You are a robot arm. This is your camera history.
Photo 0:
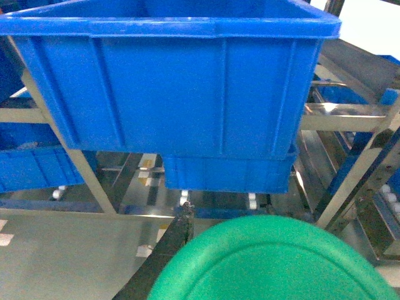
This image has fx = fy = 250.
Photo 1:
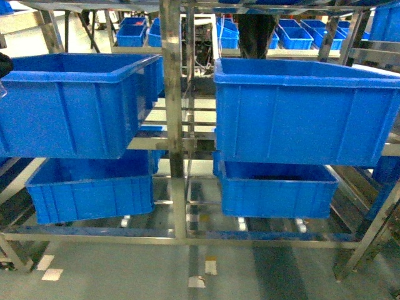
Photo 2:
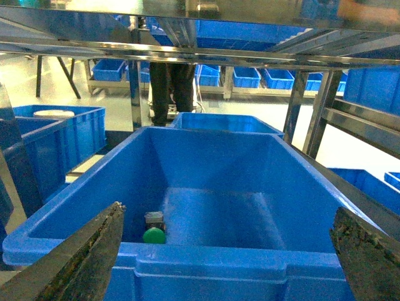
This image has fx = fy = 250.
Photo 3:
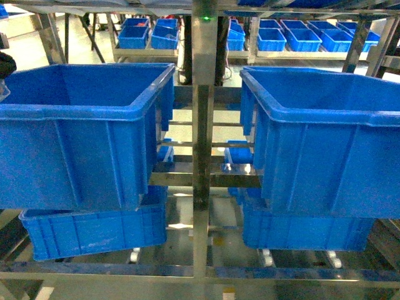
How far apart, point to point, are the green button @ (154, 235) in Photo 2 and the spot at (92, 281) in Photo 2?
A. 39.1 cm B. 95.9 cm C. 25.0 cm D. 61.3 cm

A

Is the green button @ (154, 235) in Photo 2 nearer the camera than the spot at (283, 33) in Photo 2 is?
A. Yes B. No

A

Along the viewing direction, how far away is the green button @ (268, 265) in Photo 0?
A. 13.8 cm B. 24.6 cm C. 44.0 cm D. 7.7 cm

D

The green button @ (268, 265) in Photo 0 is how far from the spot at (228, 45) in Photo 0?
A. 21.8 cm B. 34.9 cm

A

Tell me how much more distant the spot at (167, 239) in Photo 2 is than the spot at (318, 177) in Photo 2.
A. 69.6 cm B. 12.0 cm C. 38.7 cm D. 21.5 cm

B

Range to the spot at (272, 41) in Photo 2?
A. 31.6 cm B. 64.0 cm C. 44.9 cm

B

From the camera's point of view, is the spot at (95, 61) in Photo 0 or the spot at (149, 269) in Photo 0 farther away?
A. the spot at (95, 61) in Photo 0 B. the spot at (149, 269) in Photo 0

A

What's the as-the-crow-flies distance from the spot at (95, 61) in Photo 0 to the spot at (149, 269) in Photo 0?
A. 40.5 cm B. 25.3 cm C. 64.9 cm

B

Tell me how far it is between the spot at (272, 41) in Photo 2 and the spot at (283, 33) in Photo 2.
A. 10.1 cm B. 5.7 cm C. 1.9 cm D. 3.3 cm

B

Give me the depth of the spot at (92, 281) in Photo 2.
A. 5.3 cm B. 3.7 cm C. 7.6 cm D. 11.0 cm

C

